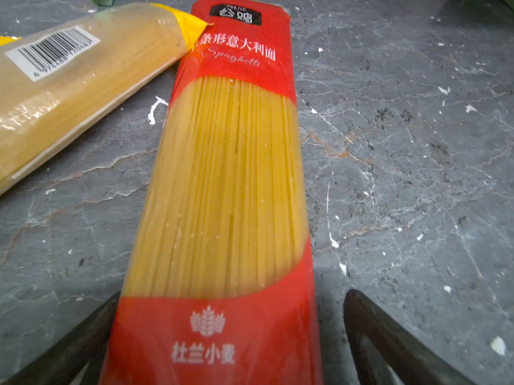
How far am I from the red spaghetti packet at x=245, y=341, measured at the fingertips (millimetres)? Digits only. 23
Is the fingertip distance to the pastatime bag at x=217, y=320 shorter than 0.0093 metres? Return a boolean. false
